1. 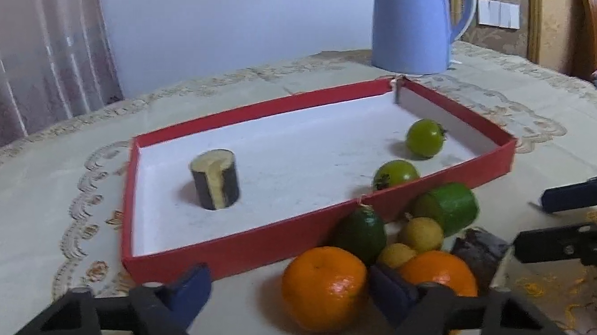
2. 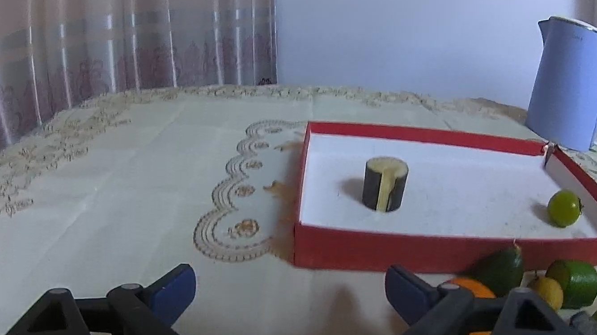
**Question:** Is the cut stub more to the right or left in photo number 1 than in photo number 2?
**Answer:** Left.

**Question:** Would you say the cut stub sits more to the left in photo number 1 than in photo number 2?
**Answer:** Yes.

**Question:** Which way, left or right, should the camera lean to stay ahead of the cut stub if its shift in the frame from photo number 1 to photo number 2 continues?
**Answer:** Right.

